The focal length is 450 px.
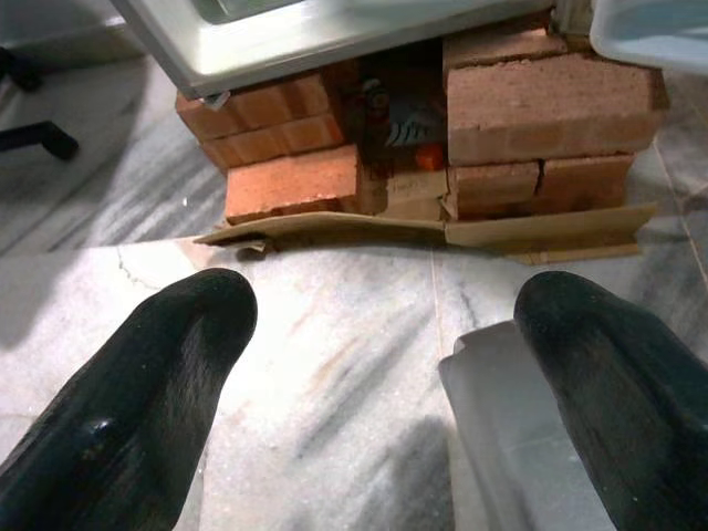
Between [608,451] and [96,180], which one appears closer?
[608,451]

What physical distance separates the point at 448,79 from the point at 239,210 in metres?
0.337

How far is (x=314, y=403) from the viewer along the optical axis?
0.568 m

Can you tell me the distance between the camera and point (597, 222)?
51.9 centimetres

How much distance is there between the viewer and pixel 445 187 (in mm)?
645

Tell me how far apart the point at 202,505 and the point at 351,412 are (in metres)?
0.213

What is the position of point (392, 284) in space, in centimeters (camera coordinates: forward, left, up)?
(61.0, -5.0, -2.6)

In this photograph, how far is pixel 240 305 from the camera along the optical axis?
0.308ft

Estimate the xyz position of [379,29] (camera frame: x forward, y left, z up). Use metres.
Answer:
(0.482, -0.027, 0.256)

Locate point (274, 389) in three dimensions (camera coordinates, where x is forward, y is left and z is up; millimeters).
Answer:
(587, 105, -162)

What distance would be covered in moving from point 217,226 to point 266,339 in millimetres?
196

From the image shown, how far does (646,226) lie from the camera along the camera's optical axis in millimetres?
564

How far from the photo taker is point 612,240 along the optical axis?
1.808 ft

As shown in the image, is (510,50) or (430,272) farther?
(430,272)

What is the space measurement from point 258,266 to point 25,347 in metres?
0.417

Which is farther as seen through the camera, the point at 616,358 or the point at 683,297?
the point at 683,297

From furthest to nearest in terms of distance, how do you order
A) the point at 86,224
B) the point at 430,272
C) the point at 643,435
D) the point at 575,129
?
the point at 86,224, the point at 430,272, the point at 575,129, the point at 643,435

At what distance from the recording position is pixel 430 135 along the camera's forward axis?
690 mm

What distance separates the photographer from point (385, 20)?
1.586 ft

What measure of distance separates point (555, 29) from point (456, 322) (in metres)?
0.345

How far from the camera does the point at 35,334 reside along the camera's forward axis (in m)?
0.737

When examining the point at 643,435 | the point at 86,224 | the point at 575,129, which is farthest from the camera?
the point at 86,224

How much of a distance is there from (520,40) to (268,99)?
305 millimetres
